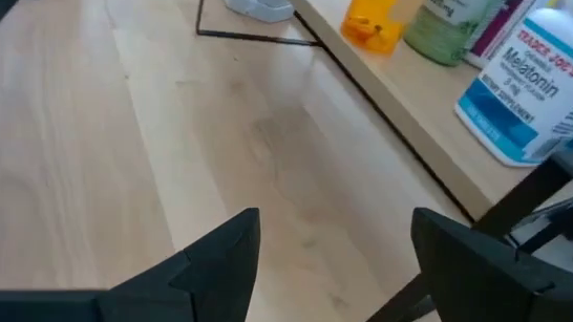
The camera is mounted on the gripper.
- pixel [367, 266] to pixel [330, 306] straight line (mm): 54
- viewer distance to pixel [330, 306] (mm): 245
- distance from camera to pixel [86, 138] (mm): 280
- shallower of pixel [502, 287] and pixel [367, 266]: pixel [502, 287]
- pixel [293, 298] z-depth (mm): 241
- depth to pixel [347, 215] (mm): 314
